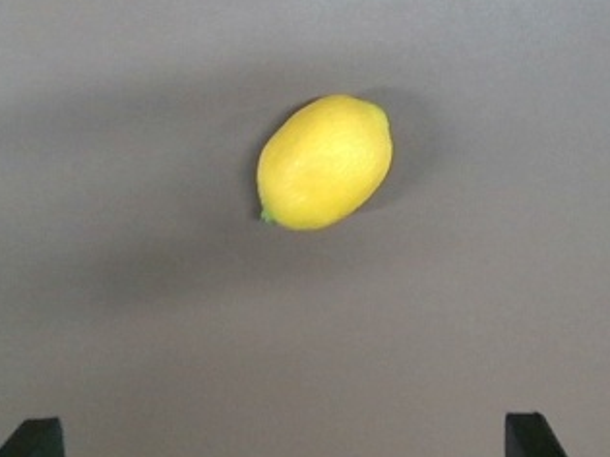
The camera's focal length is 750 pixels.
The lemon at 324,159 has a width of 68 mm.
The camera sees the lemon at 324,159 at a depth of 384 mm.
